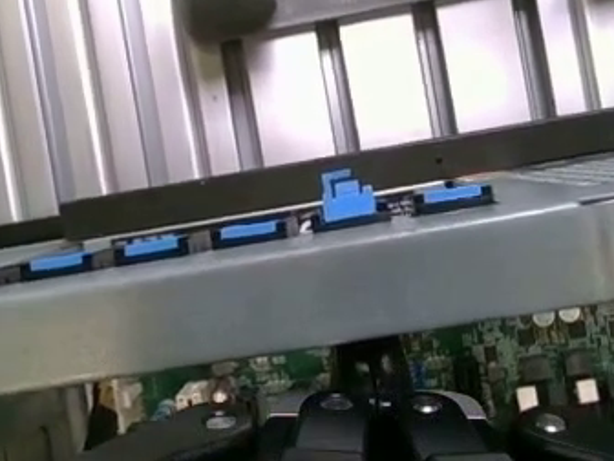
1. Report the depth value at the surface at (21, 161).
0.299 metres.
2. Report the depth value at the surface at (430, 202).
0.138 metres.
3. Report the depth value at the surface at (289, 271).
0.120 metres.
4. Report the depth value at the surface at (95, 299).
0.123 metres.
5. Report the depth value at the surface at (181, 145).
0.293 metres.
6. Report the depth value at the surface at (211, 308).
0.122 metres.
